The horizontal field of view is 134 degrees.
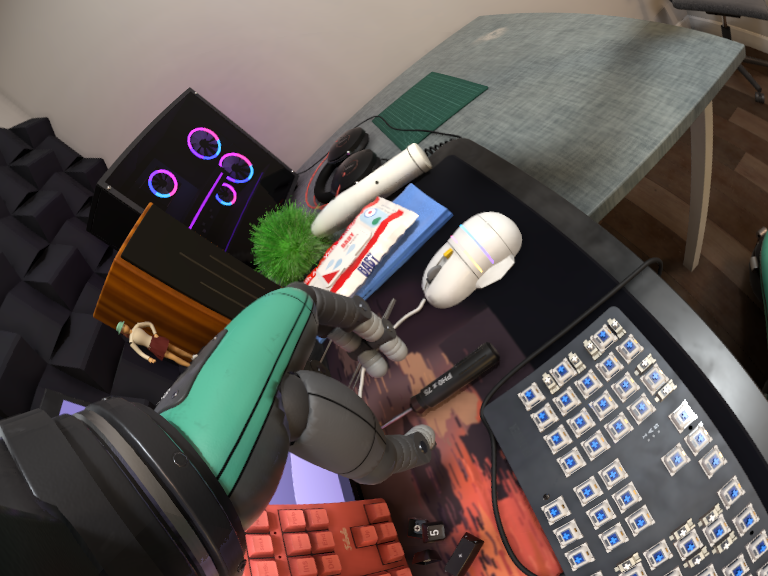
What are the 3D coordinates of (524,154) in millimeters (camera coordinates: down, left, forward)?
(-182, -192, 396)

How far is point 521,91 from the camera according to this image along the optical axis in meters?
0.47

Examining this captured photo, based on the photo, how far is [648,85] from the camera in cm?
29.5

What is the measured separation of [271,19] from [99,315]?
930 millimetres

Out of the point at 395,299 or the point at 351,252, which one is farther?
the point at 351,252

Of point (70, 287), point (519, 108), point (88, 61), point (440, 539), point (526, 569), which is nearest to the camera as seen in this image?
point (526, 569)

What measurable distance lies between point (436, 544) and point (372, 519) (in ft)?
0.19

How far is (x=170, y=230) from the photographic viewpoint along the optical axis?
35.3cm

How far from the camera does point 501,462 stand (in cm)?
21.5

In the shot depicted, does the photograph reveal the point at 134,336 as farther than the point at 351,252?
No

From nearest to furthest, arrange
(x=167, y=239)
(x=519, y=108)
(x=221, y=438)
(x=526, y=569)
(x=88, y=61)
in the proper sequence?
(x=221, y=438), (x=526, y=569), (x=167, y=239), (x=519, y=108), (x=88, y=61)

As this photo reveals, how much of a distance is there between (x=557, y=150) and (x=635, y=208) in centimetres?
88.5

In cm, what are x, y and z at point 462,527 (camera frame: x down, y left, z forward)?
(18.6, -6.1, 20.4)

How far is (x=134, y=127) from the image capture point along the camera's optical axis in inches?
30.27

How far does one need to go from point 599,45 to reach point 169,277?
0.77 metres

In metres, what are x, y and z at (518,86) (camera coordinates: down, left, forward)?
(-0.362, -0.241, 0.480)

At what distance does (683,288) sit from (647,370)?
91.2 centimetres

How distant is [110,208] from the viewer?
48.9cm

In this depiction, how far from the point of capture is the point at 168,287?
325 mm

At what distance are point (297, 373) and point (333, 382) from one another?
0.47 inches

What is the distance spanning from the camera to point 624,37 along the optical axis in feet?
1.18

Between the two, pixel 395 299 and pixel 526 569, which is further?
pixel 395 299

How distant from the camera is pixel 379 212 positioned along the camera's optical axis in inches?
17.12
